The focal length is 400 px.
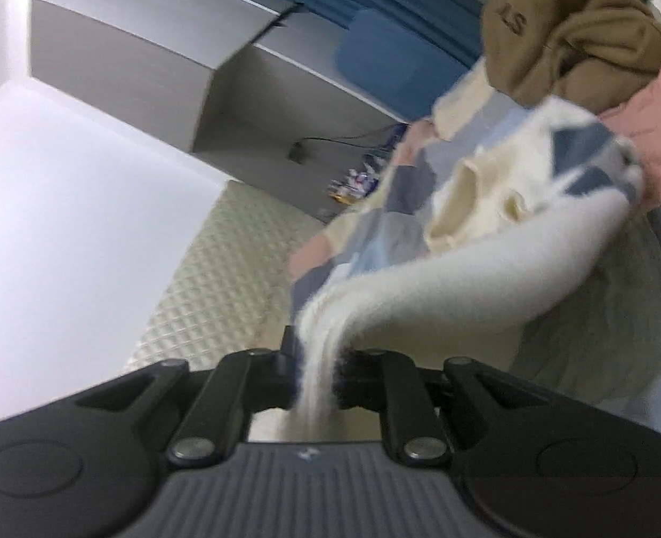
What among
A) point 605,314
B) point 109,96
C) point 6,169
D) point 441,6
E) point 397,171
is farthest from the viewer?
point 441,6

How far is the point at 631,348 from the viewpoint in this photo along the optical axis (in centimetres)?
26.4

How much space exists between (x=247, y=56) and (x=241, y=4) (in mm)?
444

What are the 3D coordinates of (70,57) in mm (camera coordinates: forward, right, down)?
(1381, -1244, -992)

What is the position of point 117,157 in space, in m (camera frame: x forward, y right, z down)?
(1.618, -1.006, -0.514)

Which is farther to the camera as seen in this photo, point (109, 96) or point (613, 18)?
point (109, 96)

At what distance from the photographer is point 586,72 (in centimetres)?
41.7

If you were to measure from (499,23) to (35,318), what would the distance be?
1607mm

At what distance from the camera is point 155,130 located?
64.61 inches

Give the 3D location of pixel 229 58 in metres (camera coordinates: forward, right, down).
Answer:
(1.467, -0.425, -0.887)

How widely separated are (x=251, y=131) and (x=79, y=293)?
1.197 meters

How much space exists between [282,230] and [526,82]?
1247mm

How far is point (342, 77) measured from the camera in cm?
174.1

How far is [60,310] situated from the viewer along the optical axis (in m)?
1.190

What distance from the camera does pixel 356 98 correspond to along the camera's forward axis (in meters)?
1.739

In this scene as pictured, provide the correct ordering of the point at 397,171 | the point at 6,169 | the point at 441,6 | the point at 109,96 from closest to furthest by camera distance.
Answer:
the point at 397,171 < the point at 6,169 < the point at 109,96 < the point at 441,6

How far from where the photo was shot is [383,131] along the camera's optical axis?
6.077ft

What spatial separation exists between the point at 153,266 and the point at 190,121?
0.652 meters

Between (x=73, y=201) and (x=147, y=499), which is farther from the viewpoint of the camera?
(x=73, y=201)

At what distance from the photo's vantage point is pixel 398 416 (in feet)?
0.228

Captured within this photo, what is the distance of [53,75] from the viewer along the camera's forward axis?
146.3 centimetres

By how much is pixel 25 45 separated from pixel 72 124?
1.810 feet
